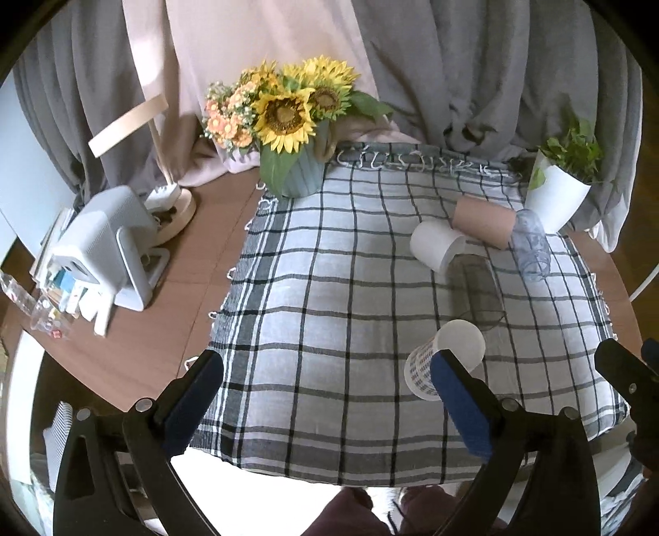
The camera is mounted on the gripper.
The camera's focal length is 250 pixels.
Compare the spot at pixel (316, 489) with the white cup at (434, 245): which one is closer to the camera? the spot at pixel (316, 489)
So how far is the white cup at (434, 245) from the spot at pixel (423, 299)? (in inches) 3 inches
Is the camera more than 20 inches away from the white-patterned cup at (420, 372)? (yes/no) no
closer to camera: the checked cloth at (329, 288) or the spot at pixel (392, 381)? the spot at pixel (392, 381)
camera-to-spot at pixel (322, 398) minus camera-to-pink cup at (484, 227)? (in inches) -3 inches
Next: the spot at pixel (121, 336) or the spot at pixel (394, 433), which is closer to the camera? the spot at pixel (394, 433)
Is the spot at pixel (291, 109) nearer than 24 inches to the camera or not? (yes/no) yes
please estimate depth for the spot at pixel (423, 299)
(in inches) 13 inches
